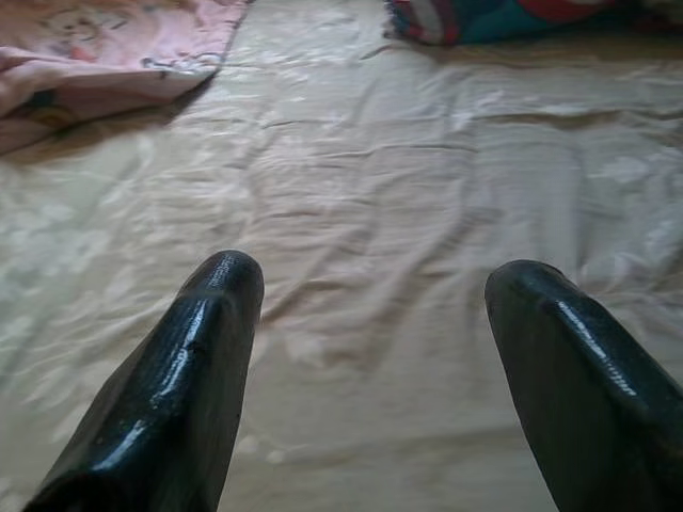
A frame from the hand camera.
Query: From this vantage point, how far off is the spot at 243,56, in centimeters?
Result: Approximately 81 cm
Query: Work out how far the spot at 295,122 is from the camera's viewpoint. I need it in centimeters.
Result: Approximately 63 cm
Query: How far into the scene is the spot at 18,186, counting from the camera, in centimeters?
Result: Approximately 52 cm
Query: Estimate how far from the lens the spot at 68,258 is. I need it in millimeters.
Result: Approximately 434 mm
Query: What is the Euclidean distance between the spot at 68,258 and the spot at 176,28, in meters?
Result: Approximately 0.65 m
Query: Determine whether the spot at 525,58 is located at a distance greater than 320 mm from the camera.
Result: Yes
